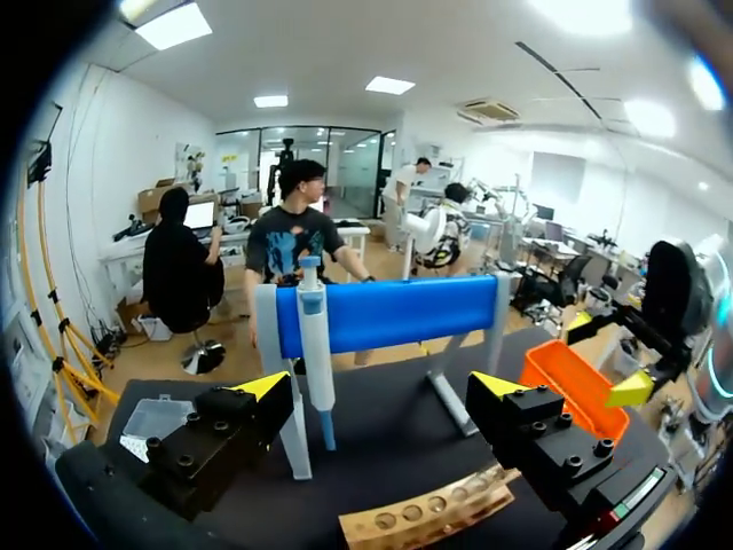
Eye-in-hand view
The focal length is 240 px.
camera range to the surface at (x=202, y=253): 110 cm
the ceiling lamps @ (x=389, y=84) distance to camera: 256 cm
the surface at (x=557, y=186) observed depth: 413 cm
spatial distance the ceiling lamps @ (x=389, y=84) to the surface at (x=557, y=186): 431 cm
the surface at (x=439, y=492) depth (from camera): 20 cm
